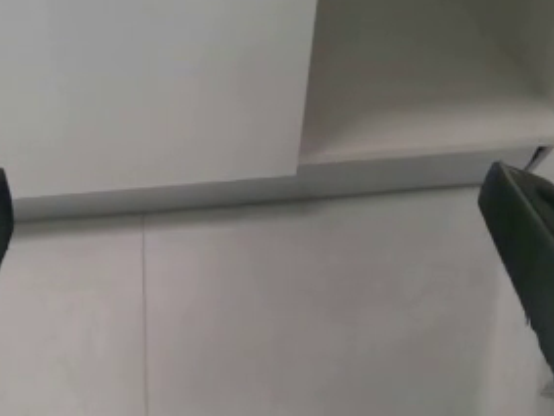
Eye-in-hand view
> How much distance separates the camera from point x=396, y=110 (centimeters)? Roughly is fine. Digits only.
93
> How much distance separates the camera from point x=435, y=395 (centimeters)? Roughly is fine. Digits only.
80
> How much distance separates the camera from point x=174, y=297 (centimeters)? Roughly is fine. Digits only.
85
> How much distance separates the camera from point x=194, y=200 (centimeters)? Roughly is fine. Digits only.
94
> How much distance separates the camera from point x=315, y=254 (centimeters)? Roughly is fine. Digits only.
92
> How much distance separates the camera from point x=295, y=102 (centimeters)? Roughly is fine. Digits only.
77
